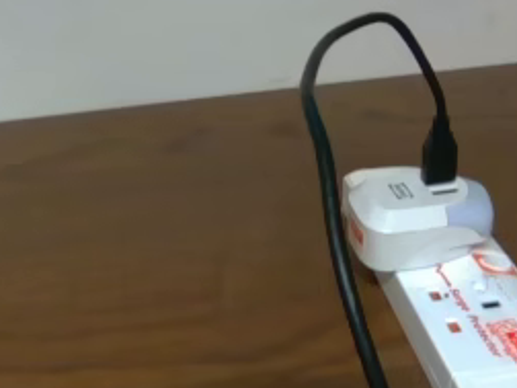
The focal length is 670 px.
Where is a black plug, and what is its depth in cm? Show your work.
Pixel: (440, 144)
Endpoints: (440, 115), (440, 181)
Size in pixels = 181 - 115 = 66 px
Actual size ≈ 3.4 cm
Distance from the camera = focal length * actual size / size in pixels = 670 * 3.4 / 66 = 34.5 cm
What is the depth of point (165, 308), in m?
0.373
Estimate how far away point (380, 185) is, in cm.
34.6
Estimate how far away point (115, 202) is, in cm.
47.9
